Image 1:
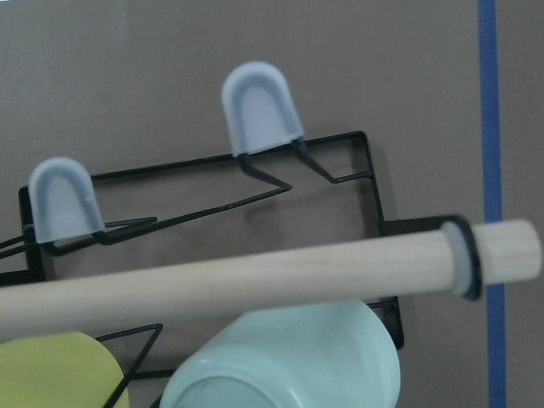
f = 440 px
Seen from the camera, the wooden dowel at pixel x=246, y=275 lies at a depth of 10.6 centimeters.
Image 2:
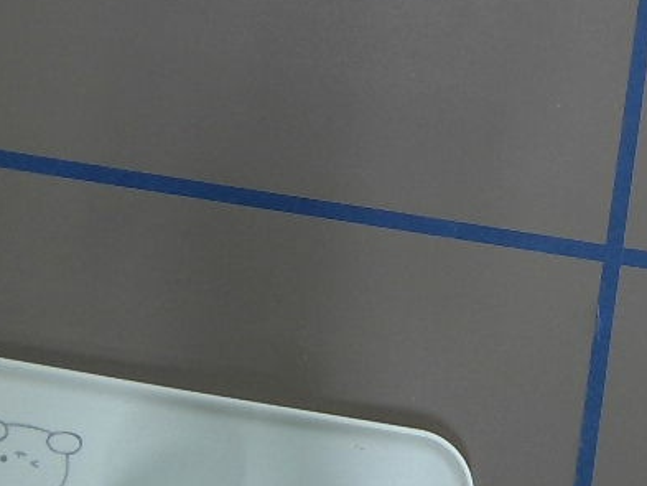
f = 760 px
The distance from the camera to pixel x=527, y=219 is 43.7 centimeters.
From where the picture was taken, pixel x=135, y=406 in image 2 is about 44.6 centimeters away.
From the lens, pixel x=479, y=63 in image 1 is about 27.3 centimeters away.
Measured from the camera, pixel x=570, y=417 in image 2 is 43.3 centimeters away.
